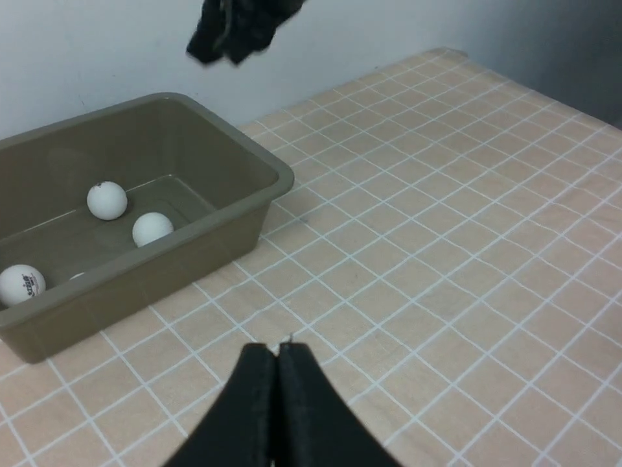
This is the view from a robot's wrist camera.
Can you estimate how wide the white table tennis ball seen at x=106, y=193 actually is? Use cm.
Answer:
4 cm
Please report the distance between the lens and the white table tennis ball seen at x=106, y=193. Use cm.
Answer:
61 cm
